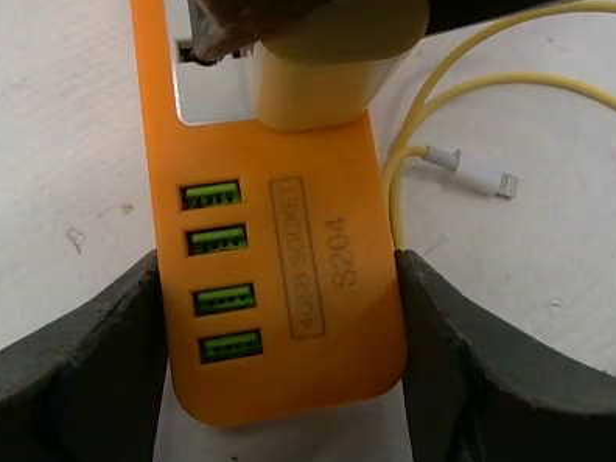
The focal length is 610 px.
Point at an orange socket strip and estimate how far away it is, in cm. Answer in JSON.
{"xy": [293, 193], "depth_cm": 12.5}
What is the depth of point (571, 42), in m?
0.20
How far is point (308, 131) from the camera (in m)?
0.13
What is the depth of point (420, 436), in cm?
11.7
